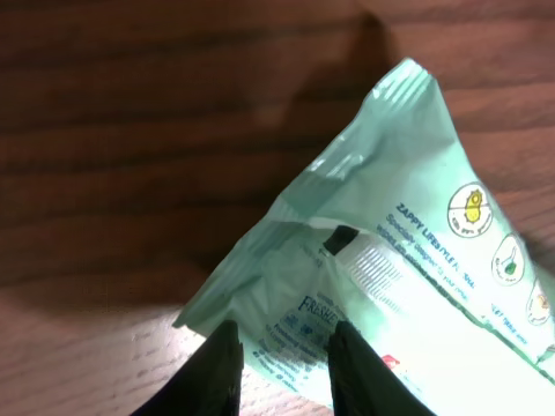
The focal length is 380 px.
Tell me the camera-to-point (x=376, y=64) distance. The camera is separated from point (x=376, y=64) by 0.100 meters.
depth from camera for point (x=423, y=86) The z-distance from the camera to point (x=423, y=86) is 0.085 meters.
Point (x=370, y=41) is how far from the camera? The camera is separated from point (x=370, y=41) by 0.098 meters.
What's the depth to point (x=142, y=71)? Point (x=142, y=71) sits 0.086 meters from the camera.
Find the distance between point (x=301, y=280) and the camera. The range from the camera to point (x=301, y=280) is 0.087 meters.
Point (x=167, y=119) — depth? Point (x=167, y=119) is at a depth of 0.090 meters.
